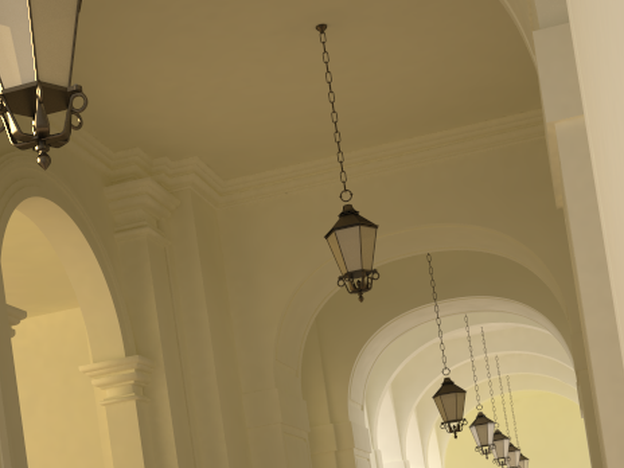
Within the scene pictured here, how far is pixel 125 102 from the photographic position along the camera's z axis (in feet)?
40.5

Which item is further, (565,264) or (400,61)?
(565,264)

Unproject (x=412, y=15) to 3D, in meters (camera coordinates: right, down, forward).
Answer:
(0.91, -1.92, 11.50)

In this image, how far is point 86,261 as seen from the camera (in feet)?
40.9

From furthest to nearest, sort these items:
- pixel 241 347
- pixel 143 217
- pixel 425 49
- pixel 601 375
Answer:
pixel 241 347 > pixel 143 217 > pixel 425 49 > pixel 601 375

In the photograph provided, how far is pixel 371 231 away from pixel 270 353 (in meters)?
4.12

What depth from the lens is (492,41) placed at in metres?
12.3

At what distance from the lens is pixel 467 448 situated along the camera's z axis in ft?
131

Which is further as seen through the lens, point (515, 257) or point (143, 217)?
point (515, 257)

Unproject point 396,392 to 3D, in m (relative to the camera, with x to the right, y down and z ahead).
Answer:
(1.99, 3.66, 27.74)

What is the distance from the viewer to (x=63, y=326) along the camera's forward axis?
2020 centimetres

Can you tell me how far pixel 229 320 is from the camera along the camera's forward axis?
48.0 feet

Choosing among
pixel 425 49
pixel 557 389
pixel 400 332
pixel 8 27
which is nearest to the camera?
pixel 8 27

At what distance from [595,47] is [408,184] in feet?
42.4

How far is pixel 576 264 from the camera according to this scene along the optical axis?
546cm

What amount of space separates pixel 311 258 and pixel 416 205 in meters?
1.41

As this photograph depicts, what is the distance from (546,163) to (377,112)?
218cm

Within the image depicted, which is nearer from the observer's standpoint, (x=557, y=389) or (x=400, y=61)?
(x=400, y=61)

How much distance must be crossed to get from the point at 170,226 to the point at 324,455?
591 cm

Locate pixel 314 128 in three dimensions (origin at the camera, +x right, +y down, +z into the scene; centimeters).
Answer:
(2, -113, 1377)

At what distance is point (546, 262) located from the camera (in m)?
14.0

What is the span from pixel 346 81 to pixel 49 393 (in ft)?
31.8

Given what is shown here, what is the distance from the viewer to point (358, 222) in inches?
420
